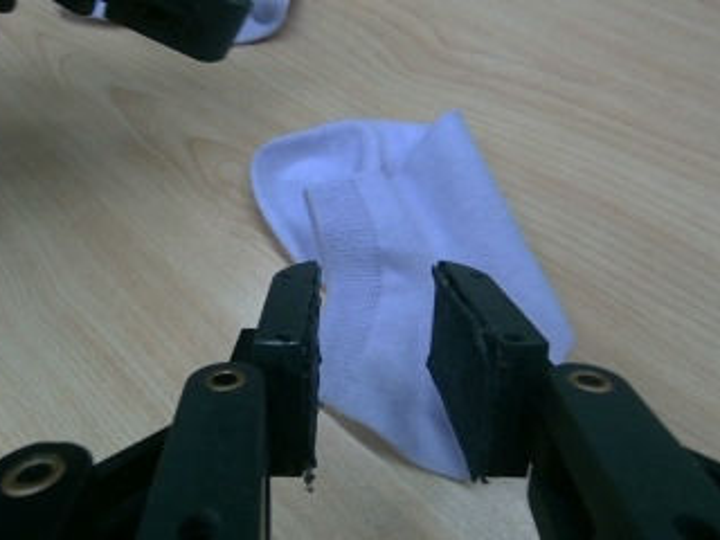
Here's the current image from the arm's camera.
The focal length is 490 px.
[request] Give me the range from the camera to the surface at [689, 388]. In metres, please.
[reply] 0.145
[request] Is the surface at [167, 239] in excess of 0.44 metres from the lens? (yes/no)
[reply] No
[request] Between the surface at [363, 262] and the surface at [286, 496], what's closest to the camera?
[reply] surface at [286, 496]
